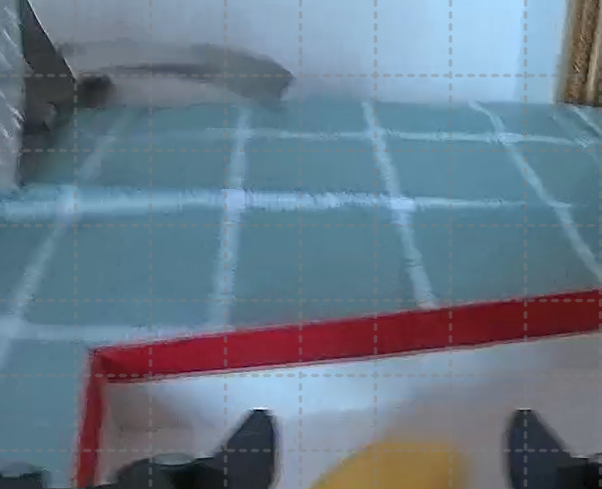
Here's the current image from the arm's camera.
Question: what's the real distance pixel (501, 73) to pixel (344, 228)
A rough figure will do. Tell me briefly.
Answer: About 41 centimetres apart.

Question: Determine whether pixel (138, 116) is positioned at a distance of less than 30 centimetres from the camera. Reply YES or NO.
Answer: NO

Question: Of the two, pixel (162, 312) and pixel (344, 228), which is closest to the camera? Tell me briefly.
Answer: Pixel (162, 312) is closer to the camera.

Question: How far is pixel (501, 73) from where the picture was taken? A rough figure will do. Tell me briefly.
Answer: Maybe 69 centimetres.

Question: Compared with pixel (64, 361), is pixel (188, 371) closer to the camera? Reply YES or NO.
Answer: YES

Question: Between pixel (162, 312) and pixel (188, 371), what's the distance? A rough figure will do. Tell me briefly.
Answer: I get 7 centimetres.

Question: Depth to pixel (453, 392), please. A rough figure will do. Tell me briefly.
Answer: About 24 centimetres from the camera.

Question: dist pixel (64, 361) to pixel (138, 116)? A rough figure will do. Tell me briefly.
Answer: That's roughly 27 centimetres.

